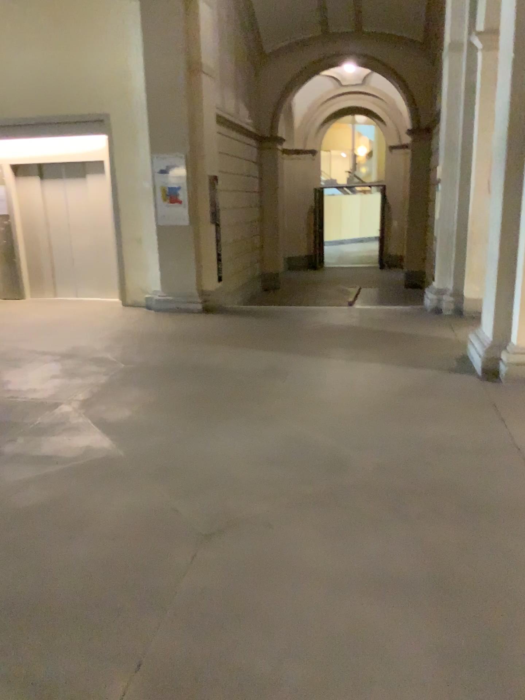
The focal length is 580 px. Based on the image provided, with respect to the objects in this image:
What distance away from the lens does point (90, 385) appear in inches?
189

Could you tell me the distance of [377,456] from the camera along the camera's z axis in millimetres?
3393

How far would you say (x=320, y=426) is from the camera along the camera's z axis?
12.7ft

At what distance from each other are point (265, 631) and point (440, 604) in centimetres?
67

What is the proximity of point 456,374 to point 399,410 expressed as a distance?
1.03 metres

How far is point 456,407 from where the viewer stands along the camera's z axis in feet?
13.6

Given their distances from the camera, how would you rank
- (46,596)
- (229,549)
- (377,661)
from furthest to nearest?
(229,549)
(46,596)
(377,661)

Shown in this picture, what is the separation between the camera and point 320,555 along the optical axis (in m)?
2.48

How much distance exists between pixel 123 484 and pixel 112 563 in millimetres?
714

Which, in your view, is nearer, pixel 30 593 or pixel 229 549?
pixel 30 593

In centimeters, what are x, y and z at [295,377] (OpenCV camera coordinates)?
(29, 30, 489)

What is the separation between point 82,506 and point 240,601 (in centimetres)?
111

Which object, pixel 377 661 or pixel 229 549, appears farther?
pixel 229 549

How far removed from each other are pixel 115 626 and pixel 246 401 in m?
2.37

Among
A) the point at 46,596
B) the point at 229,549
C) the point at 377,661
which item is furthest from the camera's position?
the point at 229,549

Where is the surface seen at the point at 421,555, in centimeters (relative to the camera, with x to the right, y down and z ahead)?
(68, 91, 247)

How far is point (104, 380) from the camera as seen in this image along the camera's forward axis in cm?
492

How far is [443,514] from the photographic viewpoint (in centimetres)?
278

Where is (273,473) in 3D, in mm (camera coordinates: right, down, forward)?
(68, 731, 3227)

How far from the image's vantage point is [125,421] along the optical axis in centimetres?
403

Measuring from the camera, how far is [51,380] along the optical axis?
16.2 ft

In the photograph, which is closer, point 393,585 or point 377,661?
point 377,661

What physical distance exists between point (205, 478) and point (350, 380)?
6.47 feet
